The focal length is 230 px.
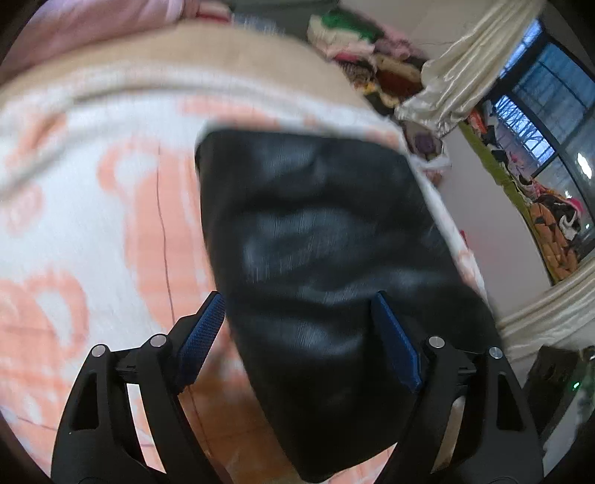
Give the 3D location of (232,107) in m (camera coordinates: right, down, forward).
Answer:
(-0.110, -0.225, 0.339)

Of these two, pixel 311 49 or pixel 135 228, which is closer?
pixel 135 228

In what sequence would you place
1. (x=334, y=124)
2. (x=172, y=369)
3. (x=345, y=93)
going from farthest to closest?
(x=345, y=93), (x=334, y=124), (x=172, y=369)

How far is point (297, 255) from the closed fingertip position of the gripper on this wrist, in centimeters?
2.5

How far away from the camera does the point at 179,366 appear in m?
0.063

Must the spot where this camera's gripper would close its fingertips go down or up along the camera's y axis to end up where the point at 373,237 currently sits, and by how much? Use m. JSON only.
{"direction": "up", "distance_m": 0.035}

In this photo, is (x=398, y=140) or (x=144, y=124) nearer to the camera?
(x=144, y=124)

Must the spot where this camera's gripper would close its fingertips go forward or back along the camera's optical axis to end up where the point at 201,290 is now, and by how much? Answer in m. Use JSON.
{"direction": "forward", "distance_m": 0.035}

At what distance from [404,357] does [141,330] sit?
163 millimetres

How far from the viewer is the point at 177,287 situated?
6.20 inches

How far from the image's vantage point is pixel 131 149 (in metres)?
0.201

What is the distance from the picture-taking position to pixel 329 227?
151mm

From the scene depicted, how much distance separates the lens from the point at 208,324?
91 mm

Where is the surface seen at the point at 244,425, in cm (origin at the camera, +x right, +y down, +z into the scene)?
(-3.8, 13.5, 12.1)

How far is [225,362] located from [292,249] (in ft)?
0.317

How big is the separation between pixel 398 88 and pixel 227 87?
1577 mm

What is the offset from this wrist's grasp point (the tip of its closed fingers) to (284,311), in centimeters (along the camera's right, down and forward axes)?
(-0.6, 0.5, -1.0)

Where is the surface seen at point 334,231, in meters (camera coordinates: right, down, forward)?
(0.026, -0.004, 0.151)

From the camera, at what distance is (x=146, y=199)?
182 millimetres

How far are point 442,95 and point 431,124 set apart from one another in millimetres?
268

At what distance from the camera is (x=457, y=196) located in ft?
4.751

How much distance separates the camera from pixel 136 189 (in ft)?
0.593

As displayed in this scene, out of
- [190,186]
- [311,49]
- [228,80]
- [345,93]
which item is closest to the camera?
[190,186]

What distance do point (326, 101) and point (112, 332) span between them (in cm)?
66.9

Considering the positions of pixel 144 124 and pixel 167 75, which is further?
pixel 167 75

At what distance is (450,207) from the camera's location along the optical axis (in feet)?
4.961

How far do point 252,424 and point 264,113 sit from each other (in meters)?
0.438
